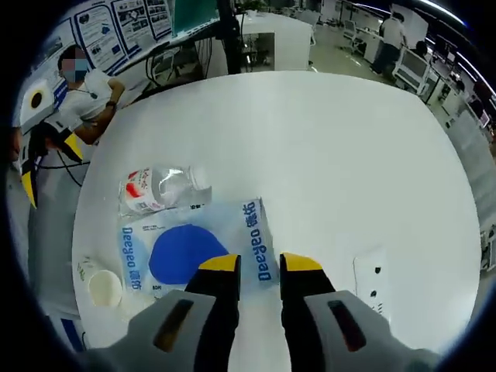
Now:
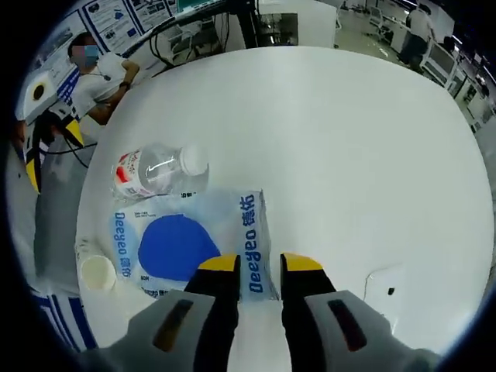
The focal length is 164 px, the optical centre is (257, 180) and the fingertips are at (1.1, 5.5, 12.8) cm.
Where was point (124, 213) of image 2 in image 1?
[131, 228]
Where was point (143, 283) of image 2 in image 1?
[155, 292]
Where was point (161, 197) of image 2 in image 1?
[170, 210]
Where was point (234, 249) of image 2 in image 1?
[241, 248]
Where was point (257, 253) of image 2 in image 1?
[263, 246]
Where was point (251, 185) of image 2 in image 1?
[250, 194]
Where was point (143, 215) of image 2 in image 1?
[153, 228]
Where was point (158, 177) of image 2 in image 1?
[166, 192]
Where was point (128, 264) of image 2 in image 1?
[137, 277]
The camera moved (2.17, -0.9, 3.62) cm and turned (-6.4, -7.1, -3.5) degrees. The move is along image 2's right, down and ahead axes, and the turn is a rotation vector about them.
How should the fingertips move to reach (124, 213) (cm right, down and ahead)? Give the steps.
Same point in image 1: (131, 228)
Lens distortion: too large to triangulate
Depth by eye ≈ 16.2 cm
Right of the camera ≈ -17.8 cm
Down from the camera ≈ 4.5 cm
From the fingertips = (right, down, depth) - fingertips = (-17.8, 4.5, 16.2) - (1.1, 5.5, 12.8) = (-18.9, -1.0, 3.4) cm
Between the fingers? no
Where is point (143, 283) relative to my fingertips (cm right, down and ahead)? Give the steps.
Same point in image 1: (155, 292)
Lens distortion: too large to triangulate
Depth by eye ≈ 13.5 cm
Right of the camera ≈ -14.1 cm
Down from the camera ≈ 12.8 cm
From the fingertips = (right, down, depth) - fingertips = (-14.1, 12.8, 13.5) - (1.1, 5.5, 12.8) = (-15.2, 7.3, 0.7) cm
Between the fingers? no
